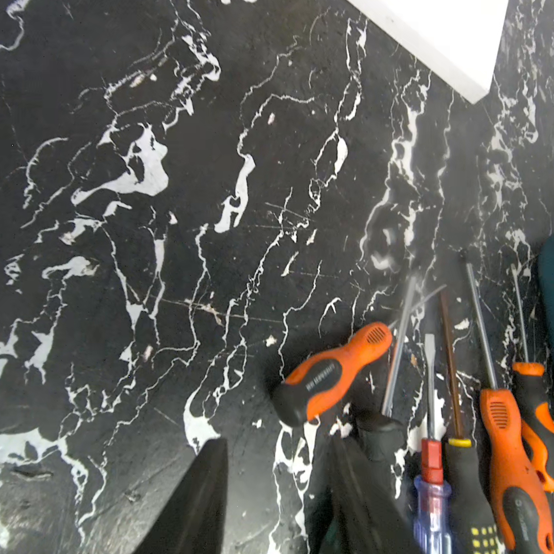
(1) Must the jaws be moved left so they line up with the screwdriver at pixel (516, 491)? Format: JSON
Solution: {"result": false}
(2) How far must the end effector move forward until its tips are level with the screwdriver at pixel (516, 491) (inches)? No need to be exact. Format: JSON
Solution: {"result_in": 3}
